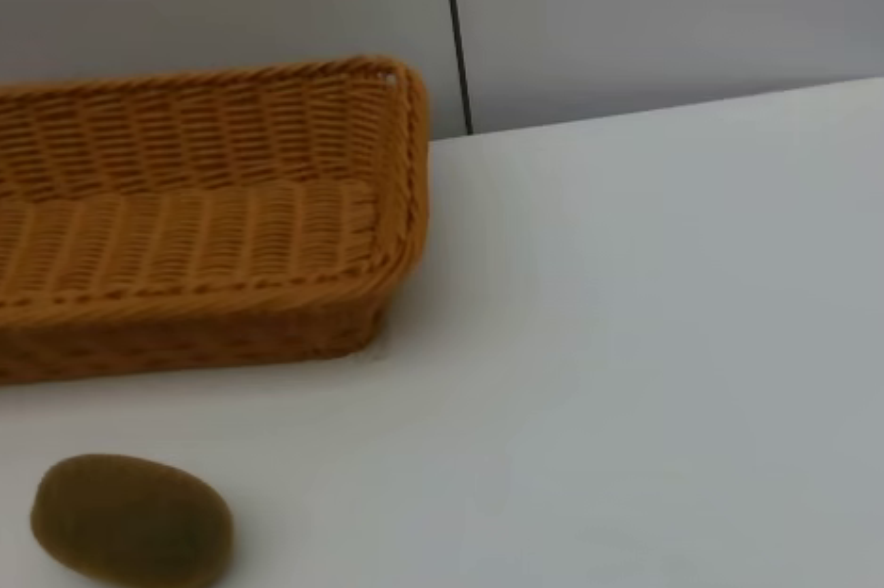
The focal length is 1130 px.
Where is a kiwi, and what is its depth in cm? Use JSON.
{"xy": [142, 526], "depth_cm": 43.0}
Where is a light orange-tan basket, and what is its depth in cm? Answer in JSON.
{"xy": [193, 217], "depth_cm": 62.9}
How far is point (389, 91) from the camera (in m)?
0.614
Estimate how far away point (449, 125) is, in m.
0.702
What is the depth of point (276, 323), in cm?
51.3
